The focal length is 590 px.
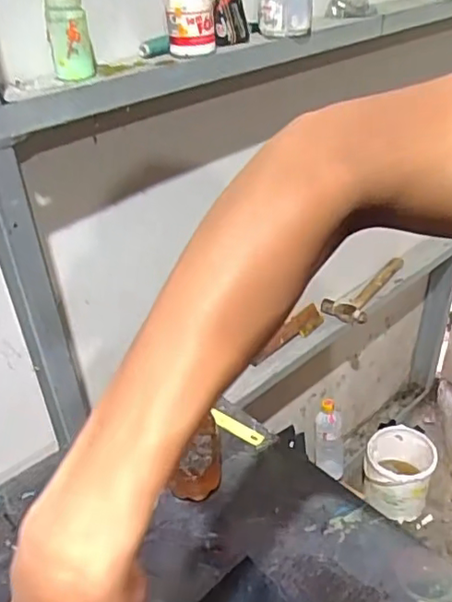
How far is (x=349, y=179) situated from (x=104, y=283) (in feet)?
2.122

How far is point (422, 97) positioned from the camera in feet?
0.923

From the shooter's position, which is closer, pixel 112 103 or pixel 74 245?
pixel 112 103

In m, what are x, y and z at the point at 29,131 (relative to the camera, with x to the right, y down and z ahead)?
(-0.213, -0.182, 0.669)

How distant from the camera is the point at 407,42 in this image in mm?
1114

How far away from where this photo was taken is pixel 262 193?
30.2 cm

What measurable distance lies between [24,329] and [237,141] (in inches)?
18.78

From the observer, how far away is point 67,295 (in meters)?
0.875

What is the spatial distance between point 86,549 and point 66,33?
2.017 feet

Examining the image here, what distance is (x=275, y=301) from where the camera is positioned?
0.965ft

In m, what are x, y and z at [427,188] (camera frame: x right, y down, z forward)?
(0.096, -0.053, 0.281)

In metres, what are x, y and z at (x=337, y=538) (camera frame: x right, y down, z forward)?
(0.132, 0.282, 0.671)

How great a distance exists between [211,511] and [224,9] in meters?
0.670

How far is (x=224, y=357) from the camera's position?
283 mm

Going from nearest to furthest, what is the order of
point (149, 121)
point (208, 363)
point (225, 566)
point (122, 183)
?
1. point (208, 363)
2. point (225, 566)
3. point (149, 121)
4. point (122, 183)

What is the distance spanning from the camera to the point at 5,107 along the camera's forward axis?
25.35 inches

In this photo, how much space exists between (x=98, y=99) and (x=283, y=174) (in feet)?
1.552

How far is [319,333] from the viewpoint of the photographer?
4.332ft

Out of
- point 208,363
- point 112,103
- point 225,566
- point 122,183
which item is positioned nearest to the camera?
point 208,363

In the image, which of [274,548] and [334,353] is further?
[334,353]

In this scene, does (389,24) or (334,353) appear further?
(334,353)

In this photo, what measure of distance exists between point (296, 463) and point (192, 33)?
579mm

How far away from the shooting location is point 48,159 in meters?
0.800
